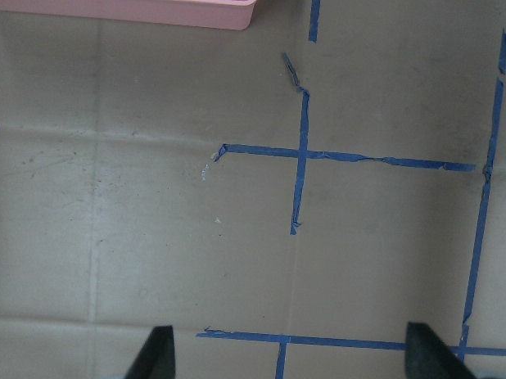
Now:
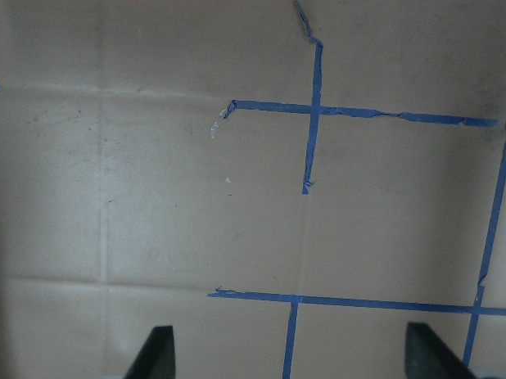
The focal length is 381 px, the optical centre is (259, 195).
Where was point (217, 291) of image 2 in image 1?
[205, 331]
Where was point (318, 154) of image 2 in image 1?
[306, 196]
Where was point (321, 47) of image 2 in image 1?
[308, 95]
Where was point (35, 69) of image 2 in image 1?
[33, 113]
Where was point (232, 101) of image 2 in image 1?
[223, 145]
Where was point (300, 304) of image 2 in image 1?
[288, 344]
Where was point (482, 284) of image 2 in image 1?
[467, 324]
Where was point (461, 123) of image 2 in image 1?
[441, 167]
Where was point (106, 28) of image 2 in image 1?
[103, 75]
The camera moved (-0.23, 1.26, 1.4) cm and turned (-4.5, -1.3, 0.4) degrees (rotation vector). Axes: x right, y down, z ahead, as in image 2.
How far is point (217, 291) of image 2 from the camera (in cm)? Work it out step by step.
In image 1: (205, 331)
Lens distortion: small
Corrected for the turn = (205, 331) rotated by (4.5, 1.3, -0.4) degrees = (216, 298)
Parallax in y = 298 − 291 = 7 px, too small to triangulate
Estimated depth ≈ 49.2 cm
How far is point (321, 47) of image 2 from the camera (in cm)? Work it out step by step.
In image 1: (308, 95)
Lens distortion: small
Corrected for the turn = (308, 95) rotated by (4.5, 1.3, -0.4) degrees = (317, 62)
Parallax in y = 62 − 47 = 15 px
Pixels from centre = 62 − 195 = -133 px
Depth = (focal length × move down − pixels from centre × move ahead) / parallax = (381 × 1.26 − (-133) × 1.4) / 15 = (480.06 − (-186.2)) / 15 = 666.26 / 15 = 44.4 cm
